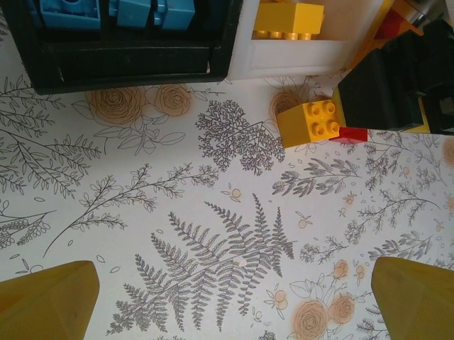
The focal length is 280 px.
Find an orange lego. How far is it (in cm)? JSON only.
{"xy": [311, 122], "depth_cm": 22.1}
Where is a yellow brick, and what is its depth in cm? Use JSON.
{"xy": [287, 18], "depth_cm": 20.0}
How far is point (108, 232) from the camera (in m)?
0.190
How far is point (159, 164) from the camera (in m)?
0.207
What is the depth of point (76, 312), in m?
0.083
